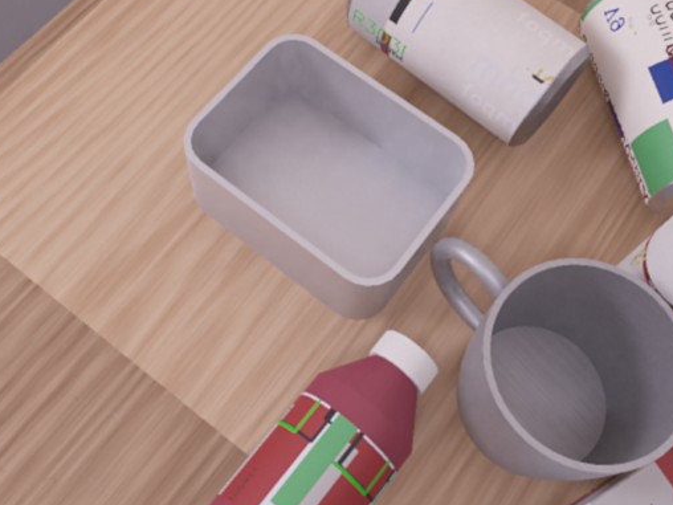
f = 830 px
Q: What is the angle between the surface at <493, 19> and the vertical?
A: 83 deg
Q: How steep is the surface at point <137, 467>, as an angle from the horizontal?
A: 0 deg
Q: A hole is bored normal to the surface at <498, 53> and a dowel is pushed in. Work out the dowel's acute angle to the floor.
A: 60 deg
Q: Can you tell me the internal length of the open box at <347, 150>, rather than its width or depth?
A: 117 millimetres
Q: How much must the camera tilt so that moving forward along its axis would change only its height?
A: 20 deg
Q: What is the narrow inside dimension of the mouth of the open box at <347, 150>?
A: 85 millimetres
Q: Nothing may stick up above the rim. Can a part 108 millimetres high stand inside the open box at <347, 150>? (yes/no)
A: No
